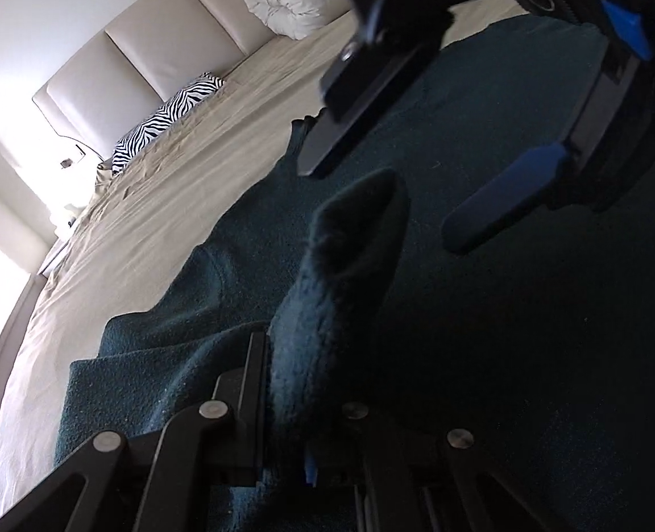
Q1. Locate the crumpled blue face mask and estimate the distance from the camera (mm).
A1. I'd need a view that shows the crumpled blue face mask, and this one doesn't.

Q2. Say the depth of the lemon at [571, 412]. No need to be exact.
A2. I'd need a view that shows the lemon, and this one doesn't.

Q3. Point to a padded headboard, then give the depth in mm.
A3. [164, 46], 1217 mm

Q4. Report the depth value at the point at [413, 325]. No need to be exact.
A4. 148 mm.

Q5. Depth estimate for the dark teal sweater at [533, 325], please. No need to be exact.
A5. 120 mm.

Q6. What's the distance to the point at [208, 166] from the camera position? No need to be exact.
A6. 476 mm.

